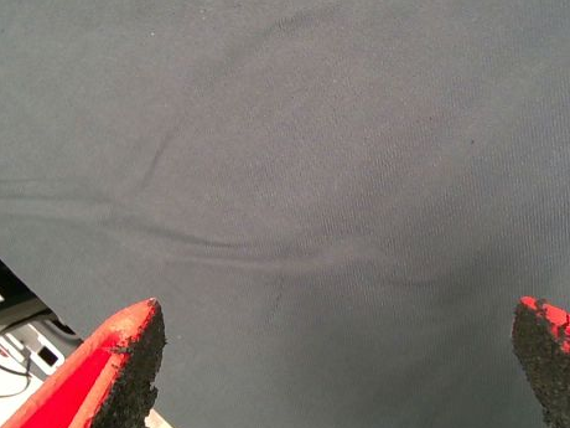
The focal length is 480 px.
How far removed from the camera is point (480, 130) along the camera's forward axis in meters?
0.18

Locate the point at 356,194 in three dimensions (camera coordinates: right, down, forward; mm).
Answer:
(29, -8, 192)

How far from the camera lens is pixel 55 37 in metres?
0.20

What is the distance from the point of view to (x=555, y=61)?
16.9cm

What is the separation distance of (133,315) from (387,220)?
127 mm

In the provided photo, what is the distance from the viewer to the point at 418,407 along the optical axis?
20.5cm

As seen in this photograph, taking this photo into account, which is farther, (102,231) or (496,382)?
(102,231)

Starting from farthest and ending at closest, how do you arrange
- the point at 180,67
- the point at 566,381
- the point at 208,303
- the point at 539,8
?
1. the point at 208,303
2. the point at 180,67
3. the point at 539,8
4. the point at 566,381

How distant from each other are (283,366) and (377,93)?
124mm

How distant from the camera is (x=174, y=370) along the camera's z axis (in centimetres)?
22.6

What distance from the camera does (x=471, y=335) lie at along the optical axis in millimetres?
194

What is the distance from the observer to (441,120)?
18.0 cm

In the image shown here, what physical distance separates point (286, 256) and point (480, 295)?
0.263 ft

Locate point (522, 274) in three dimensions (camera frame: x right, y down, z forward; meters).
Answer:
(0.094, 0.024, 0.186)

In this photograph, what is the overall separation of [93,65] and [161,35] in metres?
0.03

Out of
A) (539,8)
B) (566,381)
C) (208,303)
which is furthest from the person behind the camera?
(208,303)

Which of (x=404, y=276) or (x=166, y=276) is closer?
(x=404, y=276)

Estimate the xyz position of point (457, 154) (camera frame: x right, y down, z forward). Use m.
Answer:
(0.067, -0.023, 0.181)

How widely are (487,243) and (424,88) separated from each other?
65 millimetres

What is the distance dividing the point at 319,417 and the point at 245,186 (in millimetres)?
109

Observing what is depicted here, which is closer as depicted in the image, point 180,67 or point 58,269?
point 180,67

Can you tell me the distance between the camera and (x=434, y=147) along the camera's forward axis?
18.2 cm

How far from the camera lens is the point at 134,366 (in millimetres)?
80
